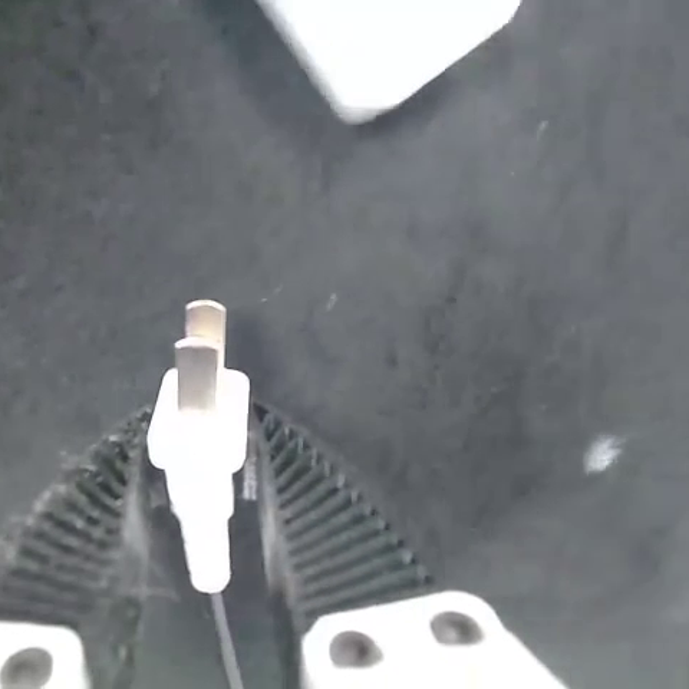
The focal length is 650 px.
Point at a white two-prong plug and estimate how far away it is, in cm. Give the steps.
Position in the image: (193, 438)
Opposite edges: (149, 442), (246, 450)
Size in pixels = sqrt((246 - 149)**2 + (450 - 442)**2) = 97 px
Real size ~ 1.6 cm
Depth = focal length * real size / size in pixels = 650 * 1.6 / 97 = 10.7 cm
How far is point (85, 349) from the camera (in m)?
0.118
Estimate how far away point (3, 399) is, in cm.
11.7
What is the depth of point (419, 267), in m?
0.125
